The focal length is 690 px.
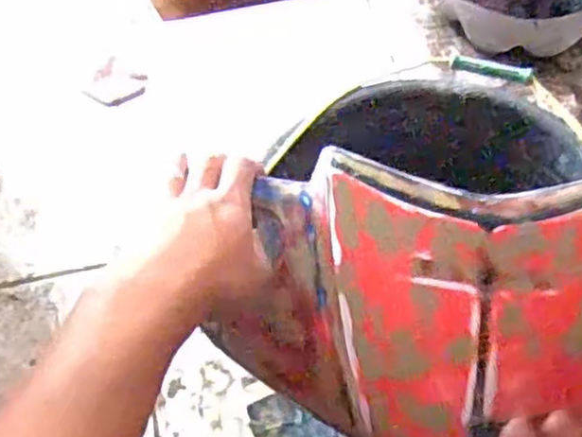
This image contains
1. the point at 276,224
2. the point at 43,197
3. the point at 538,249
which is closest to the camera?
the point at 538,249

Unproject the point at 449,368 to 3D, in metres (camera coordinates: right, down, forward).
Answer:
(0.092, 0.087, 0.403)

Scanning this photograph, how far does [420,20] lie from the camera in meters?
1.060

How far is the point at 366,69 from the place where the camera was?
3.336 feet

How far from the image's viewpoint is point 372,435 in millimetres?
420

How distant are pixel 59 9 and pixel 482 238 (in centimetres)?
88.6

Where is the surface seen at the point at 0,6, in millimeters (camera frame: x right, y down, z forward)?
(-427, -312, 1018)

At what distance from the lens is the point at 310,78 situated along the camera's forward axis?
1016 millimetres

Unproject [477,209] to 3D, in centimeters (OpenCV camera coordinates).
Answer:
(10.8, -0.5, 39.9)

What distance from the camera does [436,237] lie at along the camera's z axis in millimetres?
396

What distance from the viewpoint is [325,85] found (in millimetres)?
1011

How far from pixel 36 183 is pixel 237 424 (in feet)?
1.404

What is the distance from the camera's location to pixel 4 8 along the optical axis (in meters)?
1.023

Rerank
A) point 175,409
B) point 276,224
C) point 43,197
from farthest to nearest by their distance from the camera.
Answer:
1. point 43,197
2. point 175,409
3. point 276,224

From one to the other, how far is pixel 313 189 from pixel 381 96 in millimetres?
220

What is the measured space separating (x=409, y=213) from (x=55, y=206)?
2.113 ft

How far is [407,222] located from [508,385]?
0.110 m

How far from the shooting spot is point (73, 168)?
3.093 ft

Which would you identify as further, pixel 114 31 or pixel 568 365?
pixel 114 31

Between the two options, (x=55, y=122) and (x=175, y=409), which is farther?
(x=55, y=122)

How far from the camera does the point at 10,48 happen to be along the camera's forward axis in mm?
1038

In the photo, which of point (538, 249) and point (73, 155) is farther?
point (73, 155)

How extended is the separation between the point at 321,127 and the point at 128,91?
465 mm
